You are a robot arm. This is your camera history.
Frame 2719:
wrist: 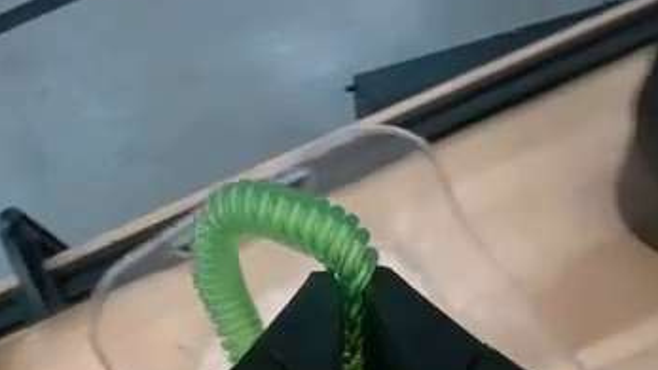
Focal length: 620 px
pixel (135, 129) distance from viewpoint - 5 ft.
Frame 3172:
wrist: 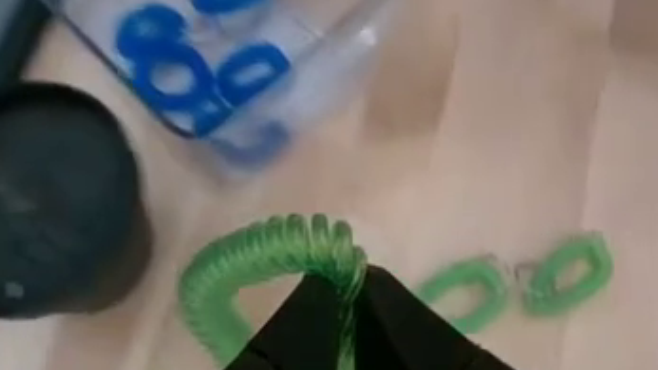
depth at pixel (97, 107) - 1 ft.
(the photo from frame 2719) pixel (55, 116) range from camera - 5 ft.
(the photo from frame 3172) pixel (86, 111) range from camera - 1 ft.
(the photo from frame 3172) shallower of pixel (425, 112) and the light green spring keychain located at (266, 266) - The light green spring keychain located at (266, 266).
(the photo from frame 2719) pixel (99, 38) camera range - 5 ft.
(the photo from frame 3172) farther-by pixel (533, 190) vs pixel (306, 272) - 1 ft.
